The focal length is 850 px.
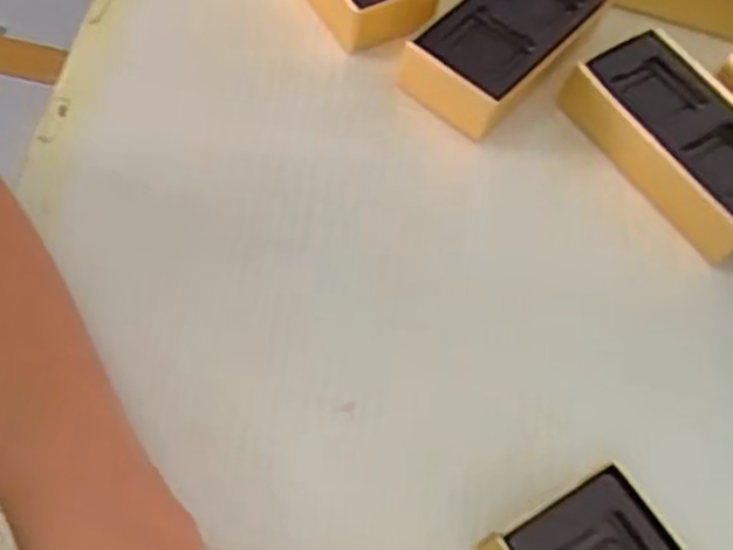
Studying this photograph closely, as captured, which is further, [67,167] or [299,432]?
[67,167]

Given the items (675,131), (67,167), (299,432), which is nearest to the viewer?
(299,432)

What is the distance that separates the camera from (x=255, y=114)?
417mm

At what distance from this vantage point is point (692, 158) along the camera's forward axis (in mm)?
418

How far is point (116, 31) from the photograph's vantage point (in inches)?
16.97

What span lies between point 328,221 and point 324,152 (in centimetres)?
3.8

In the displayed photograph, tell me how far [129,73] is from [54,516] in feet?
0.81

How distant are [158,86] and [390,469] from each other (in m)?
0.22

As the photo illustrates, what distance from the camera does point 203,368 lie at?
1.154 ft

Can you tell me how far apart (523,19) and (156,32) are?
19.6 cm

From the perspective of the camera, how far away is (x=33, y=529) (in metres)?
0.24

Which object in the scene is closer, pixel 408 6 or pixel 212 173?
pixel 212 173

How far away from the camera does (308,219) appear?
386mm

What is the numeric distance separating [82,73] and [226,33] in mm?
83

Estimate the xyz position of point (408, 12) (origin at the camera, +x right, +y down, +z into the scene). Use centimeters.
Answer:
(2.1, -13.6, 43.7)

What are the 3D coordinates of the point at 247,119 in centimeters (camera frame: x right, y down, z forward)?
(-5.9, -7.7, 41.5)

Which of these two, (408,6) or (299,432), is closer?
(299,432)

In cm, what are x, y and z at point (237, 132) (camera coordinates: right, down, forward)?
(-6.3, -7.0, 40.8)

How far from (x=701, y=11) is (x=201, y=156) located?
30.0 cm

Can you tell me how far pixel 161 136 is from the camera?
1.294 ft

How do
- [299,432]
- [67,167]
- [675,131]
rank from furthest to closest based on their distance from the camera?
1. [675,131]
2. [67,167]
3. [299,432]

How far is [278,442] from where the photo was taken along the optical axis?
34.2 cm

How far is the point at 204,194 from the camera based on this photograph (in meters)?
0.38
